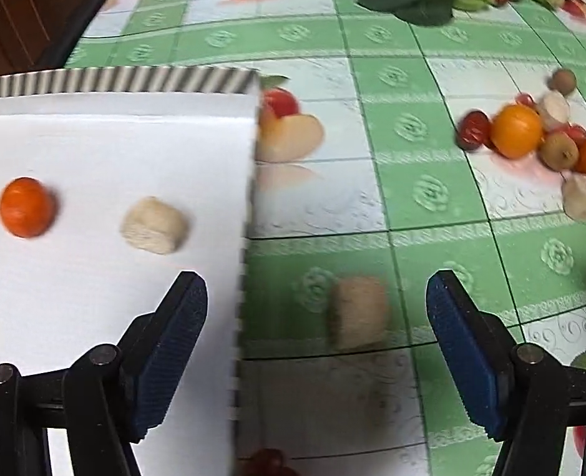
Tell me the distance between the camera and the white tray at 117,77. Use meters.
=> 0.198 meters
Say the depth of the point at 508,114. Use meters.
=> 0.190 meters
Between the point at 194,13 and the point at 271,377, which is nearer the lens?
=> the point at 271,377
Is the point at 203,433 less than 0.2 meters from the camera? Return a boolean.
=> true
